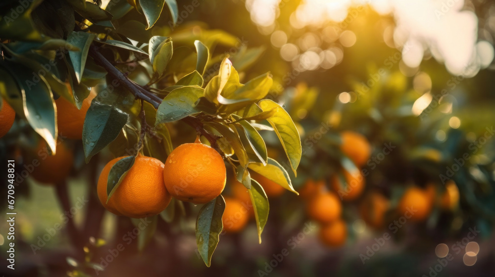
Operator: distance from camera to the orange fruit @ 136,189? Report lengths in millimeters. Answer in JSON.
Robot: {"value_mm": 485}
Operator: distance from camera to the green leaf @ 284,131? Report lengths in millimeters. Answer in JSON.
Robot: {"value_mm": 495}
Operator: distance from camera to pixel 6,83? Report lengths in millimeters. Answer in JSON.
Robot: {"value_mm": 402}
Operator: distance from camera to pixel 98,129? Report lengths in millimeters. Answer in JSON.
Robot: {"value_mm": 475}
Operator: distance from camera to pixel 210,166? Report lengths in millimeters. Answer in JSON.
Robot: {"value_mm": 477}
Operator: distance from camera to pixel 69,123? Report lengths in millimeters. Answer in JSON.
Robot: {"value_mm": 530}
